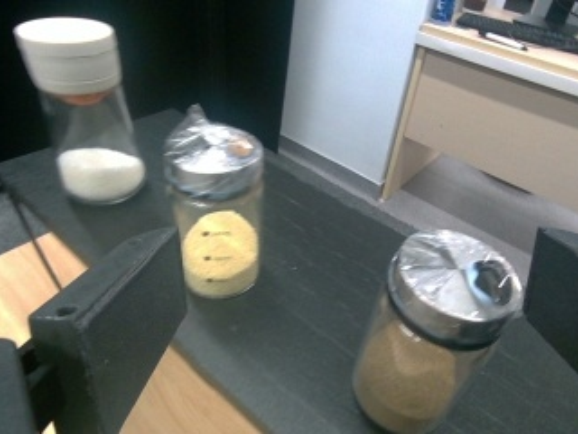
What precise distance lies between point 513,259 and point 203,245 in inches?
66.80

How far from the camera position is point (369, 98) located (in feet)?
5.556

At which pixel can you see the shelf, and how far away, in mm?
(318, 272), 308 mm

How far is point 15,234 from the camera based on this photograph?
4.924 ft

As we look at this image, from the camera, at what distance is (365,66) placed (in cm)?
164.2

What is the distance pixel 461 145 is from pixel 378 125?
0.375 meters

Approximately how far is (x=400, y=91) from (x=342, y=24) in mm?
377

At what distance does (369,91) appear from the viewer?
5.509 feet

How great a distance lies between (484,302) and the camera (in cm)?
16.3

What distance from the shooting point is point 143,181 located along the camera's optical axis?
371mm

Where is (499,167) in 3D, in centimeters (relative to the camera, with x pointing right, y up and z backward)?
(80.6, 19.0, -144.1)

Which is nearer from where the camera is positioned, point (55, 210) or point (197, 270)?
point (197, 270)

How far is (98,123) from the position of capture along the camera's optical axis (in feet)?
1.026

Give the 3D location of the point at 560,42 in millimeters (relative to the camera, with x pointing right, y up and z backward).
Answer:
(1018, 655, -1387)

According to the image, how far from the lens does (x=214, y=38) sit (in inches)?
60.23

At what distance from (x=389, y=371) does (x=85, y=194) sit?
28.9cm

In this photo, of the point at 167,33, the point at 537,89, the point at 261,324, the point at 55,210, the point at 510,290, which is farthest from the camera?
the point at 167,33

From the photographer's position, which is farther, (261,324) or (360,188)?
(360,188)

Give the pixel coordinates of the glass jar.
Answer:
(430, 349)
